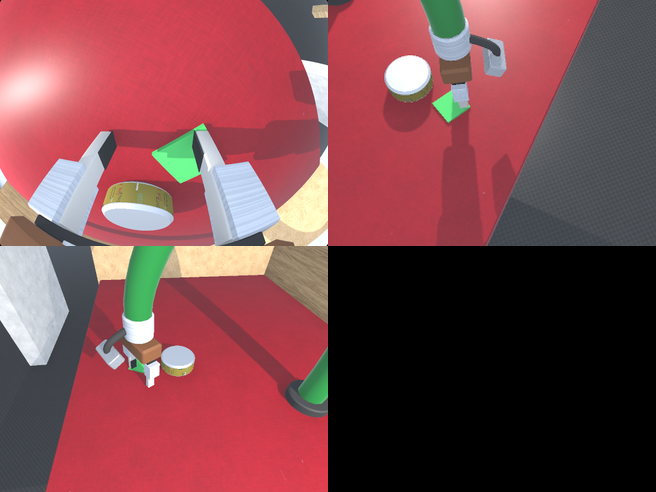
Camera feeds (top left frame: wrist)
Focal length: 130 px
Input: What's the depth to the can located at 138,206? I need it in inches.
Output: Approx. 3.8 in
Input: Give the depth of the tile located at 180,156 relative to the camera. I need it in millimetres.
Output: Approx. 107 mm
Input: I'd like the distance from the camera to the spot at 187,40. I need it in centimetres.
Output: Approx. 7.1 cm
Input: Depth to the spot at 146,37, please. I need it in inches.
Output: Approx. 2.7 in
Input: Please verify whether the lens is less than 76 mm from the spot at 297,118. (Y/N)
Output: N
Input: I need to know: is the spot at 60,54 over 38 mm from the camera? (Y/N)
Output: Y
